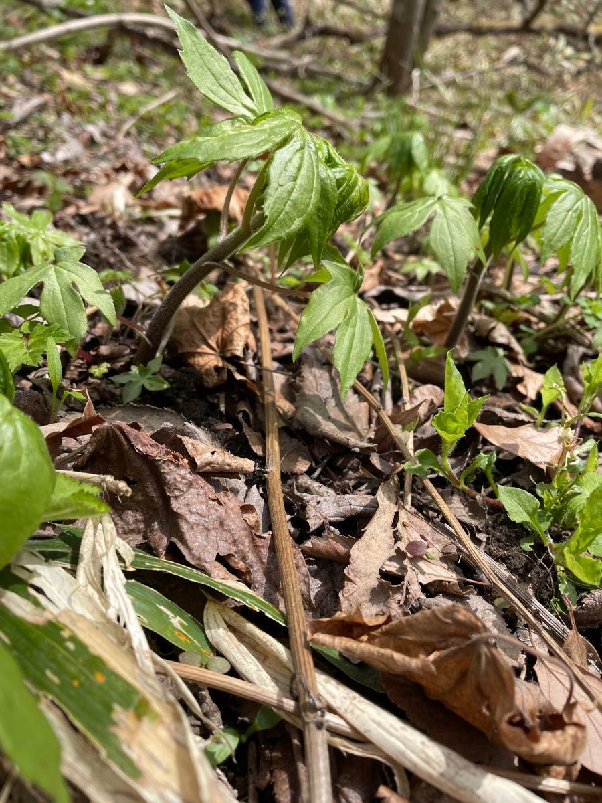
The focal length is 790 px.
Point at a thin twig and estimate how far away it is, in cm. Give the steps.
Location: (257, 694)
Edge pixels: (165, 661), (362, 739)
Apparent size = sqrt((362 - 165)**2 + (739 - 661)**2) = 212 px
Actual size ~ 5.6 cm
Depth = focal length * actual size / apparent size = 790 * 5.6 / 212 = 20.9 cm
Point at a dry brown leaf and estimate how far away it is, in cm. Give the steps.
Location: (458, 677)
Edge pixels: (318, 619), (583, 744)
Apparent size = sqrt((583 - 318)**2 + (744 - 619)**2) = 293 px
Actual size ~ 7.6 cm
Depth = focal length * actual size / apparent size = 790 * 7.6 / 293 = 20.5 cm
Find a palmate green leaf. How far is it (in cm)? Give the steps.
Location: (233, 142)
Edge pixels: (153, 161), (299, 124)
Apparent size = sqrt((299 - 153)**2 + (161 - 124)**2) = 151 px
Actual size ~ 4.1 cm
Depth = focal length * actual size / apparent size = 790 * 4.1 / 151 = 21.5 cm
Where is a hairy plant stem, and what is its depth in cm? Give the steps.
Location: (192, 282)
Edge pixels: (136, 361), (259, 212)
Apparent size = sqrt((259 - 136)**2 + (361 - 212)**2) = 193 px
Actual size ~ 6.8 cm
Depth = focal length * actual size / apparent size = 790 * 6.8 / 193 = 27.8 cm
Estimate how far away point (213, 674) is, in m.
0.209
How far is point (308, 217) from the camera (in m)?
0.223
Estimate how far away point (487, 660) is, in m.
0.198
